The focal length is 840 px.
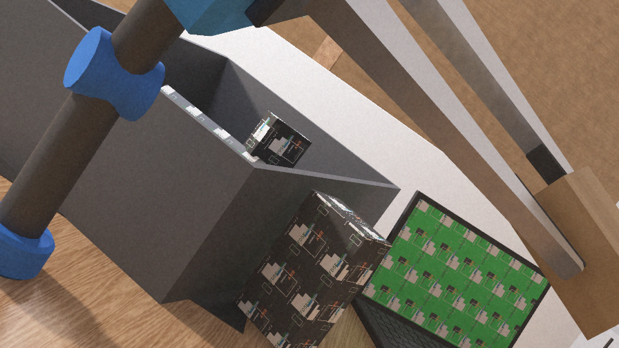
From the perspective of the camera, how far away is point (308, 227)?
3.066 feet

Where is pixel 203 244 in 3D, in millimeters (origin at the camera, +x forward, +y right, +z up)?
(831, -105, -69)

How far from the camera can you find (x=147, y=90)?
67.9 centimetres

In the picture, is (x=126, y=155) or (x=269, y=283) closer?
(x=126, y=155)

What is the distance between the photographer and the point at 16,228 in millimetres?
695

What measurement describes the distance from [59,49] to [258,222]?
0.931 ft

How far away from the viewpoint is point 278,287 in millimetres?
939

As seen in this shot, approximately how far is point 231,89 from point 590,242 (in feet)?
4.131

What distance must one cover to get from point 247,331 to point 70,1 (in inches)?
18.86

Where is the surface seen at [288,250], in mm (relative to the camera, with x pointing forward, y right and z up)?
(942, -24, -86)

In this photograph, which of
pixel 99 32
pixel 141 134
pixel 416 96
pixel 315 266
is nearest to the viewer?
pixel 416 96

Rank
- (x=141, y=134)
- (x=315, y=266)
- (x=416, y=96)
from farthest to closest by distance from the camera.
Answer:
(x=315, y=266) > (x=141, y=134) > (x=416, y=96)

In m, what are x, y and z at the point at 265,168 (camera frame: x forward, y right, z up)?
(0.843, -0.044, 0.006)

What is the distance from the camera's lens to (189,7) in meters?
0.219

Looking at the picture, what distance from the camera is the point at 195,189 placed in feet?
2.734

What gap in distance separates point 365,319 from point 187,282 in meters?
0.414

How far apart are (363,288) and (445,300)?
145 mm

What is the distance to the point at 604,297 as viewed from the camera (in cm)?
24.9

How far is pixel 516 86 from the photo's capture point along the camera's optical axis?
290mm

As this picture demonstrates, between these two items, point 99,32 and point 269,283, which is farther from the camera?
point 269,283

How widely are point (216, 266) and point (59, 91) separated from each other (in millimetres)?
250

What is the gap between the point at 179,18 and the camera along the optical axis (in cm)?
22.3
